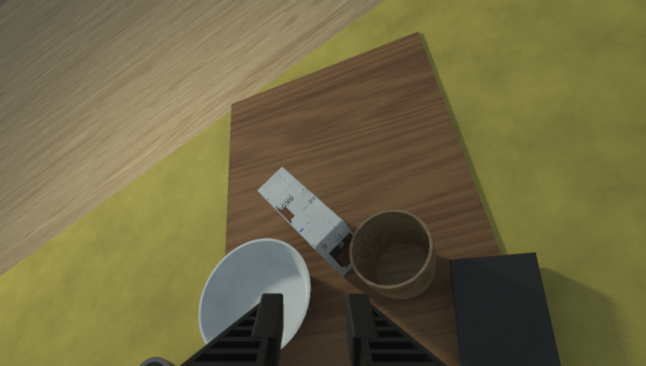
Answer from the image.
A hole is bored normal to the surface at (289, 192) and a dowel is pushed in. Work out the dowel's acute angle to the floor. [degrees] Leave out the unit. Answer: 90
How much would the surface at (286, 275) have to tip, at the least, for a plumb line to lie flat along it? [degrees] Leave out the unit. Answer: 90
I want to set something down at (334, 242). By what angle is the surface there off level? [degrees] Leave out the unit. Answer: 90
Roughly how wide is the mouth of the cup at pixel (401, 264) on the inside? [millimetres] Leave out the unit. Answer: 61
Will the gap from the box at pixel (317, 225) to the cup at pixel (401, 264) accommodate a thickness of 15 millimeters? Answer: Nope.
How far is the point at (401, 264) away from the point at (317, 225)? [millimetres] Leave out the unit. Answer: 85
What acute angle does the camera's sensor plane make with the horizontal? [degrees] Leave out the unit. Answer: 39
